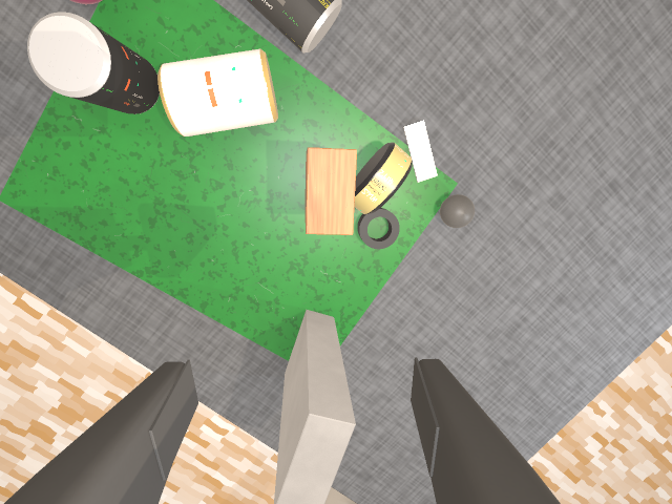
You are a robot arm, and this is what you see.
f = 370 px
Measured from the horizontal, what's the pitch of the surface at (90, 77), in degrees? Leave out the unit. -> 1
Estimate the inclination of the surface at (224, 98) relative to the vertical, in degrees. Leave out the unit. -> 73
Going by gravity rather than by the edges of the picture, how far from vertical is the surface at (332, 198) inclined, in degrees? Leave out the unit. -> 90
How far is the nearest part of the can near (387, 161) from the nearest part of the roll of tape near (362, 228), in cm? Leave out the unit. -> 0.7
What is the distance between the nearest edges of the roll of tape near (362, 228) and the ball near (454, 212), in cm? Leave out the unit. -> 5.5
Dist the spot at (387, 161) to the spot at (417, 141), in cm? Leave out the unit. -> 9.8
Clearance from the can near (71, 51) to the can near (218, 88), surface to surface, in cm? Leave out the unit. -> 1.7
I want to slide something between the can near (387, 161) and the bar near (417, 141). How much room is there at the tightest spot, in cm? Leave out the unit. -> 2.4
